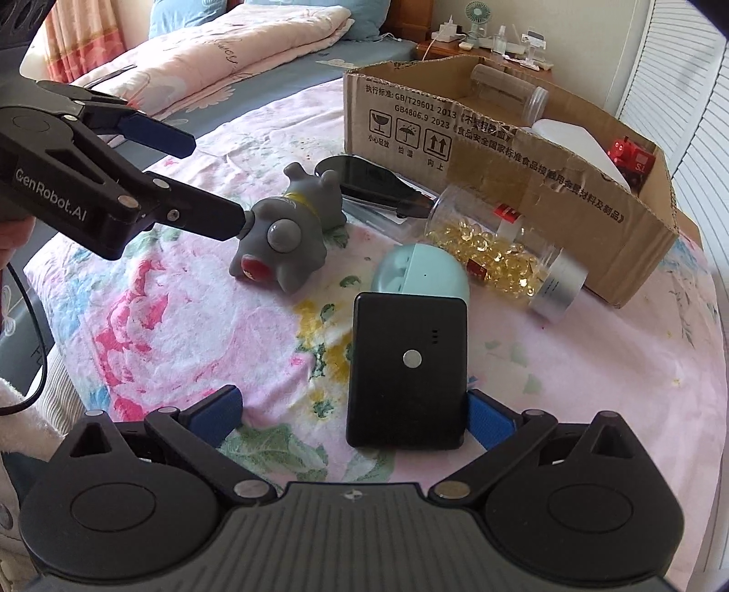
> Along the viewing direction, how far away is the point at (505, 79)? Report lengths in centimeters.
29.4cm
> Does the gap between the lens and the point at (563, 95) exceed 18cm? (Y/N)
Y
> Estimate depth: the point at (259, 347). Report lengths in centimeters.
16.8cm
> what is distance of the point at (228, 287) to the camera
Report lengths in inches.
7.5in
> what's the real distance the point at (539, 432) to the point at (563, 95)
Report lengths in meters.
0.406m
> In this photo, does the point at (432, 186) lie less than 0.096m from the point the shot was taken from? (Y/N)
N
